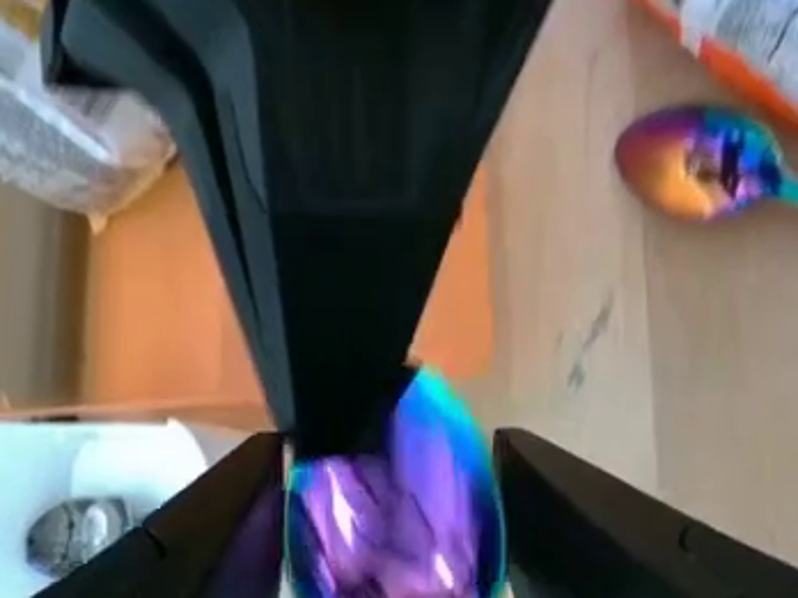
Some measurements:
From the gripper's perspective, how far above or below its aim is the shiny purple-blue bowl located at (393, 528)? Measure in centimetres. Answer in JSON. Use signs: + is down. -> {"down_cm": 0.5}
